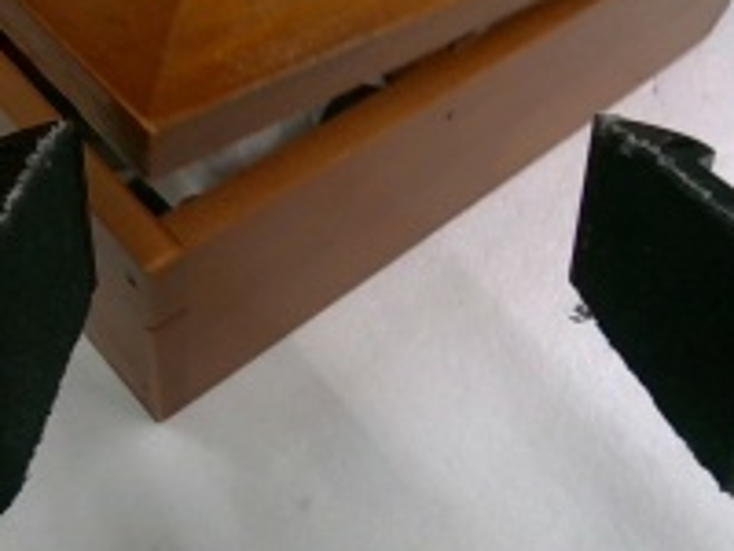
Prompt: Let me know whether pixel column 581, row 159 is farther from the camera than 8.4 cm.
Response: Yes

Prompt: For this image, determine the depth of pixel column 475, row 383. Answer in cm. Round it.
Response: Somewhere near 16 cm.

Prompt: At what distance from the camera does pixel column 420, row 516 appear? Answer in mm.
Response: Close to 145 mm.

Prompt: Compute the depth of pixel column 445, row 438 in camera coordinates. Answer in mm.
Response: 154 mm from the camera.

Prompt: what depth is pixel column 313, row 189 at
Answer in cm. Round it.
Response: About 12 cm.

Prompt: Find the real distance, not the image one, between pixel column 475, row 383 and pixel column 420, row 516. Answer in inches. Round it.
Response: Approximately 1 in.

